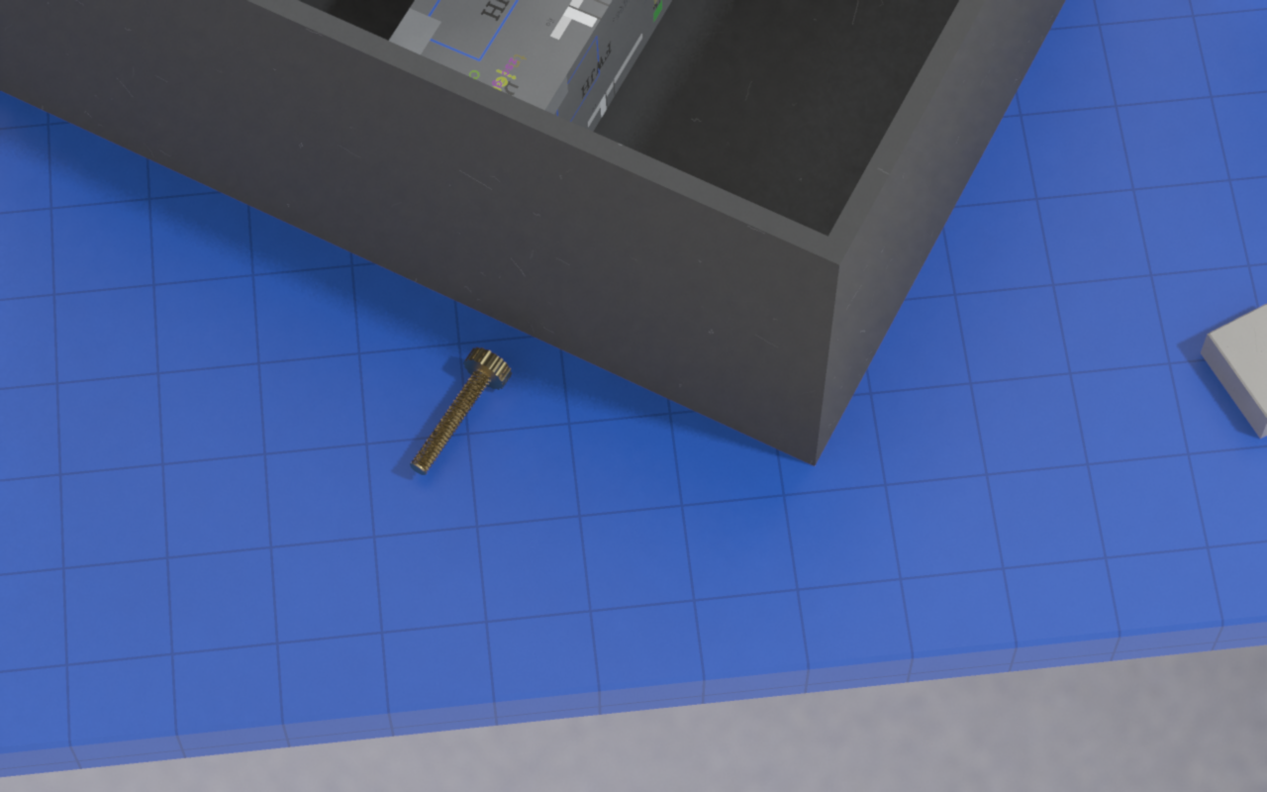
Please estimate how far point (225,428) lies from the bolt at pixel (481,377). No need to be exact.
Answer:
0.1 m
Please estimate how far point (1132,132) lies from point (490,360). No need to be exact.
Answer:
0.3 m
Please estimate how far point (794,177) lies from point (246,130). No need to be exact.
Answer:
0.2 m
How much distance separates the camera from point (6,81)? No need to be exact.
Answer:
1.3 m
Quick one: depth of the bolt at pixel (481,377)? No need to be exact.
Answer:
1.3 m
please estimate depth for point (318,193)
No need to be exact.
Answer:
1.3 m
